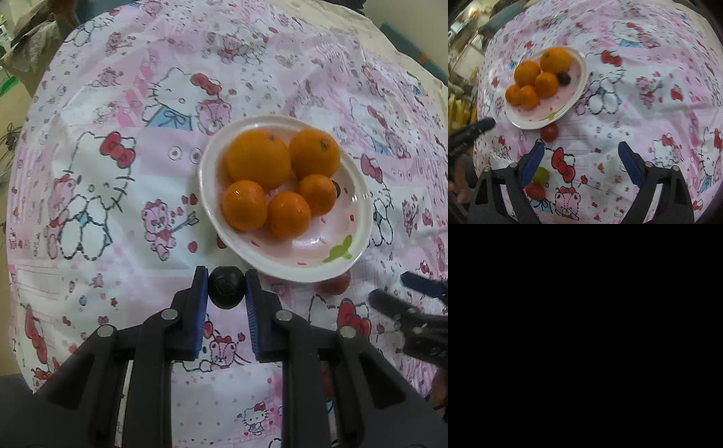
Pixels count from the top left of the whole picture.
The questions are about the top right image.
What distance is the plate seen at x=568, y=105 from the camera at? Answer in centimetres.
15.7 cm

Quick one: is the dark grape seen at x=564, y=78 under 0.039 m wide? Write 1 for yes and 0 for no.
1

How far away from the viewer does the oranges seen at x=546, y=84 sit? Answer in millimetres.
170 mm

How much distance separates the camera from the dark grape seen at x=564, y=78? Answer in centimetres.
18.5 cm

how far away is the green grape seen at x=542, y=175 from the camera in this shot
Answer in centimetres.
13.9 cm

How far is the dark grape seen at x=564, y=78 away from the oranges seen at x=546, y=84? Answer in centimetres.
3.6 cm

